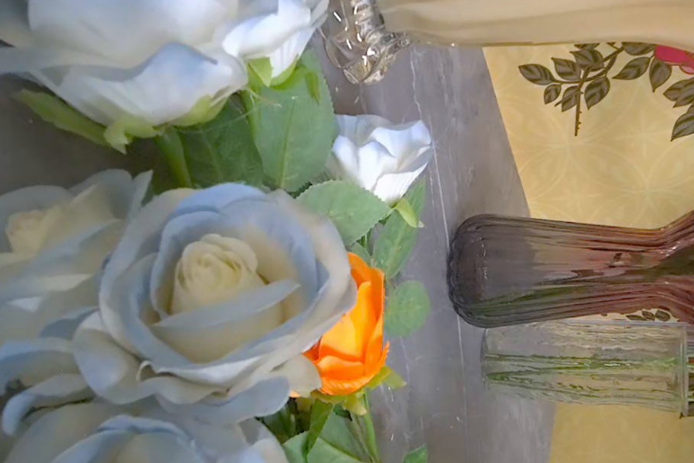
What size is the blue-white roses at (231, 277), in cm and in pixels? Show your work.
Real size ~ 6.6 cm
Opposite edges: (176, 410), (266, 194)
Size in the image = sqrt((266 - 176)**2 + (410 - 194)**2) = 234 px
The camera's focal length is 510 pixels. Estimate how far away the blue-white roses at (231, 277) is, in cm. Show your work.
Depth = focal length * real size / size in the image = 510 * 6.6 / 234 = 14.4 cm
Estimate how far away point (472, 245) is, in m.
0.479
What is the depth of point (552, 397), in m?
0.530
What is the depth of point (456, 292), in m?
0.485
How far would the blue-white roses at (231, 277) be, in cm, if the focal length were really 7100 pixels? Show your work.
Depth = focal length * real size / size in the image = 7100 * 6.6 / 234 = 200.3 cm
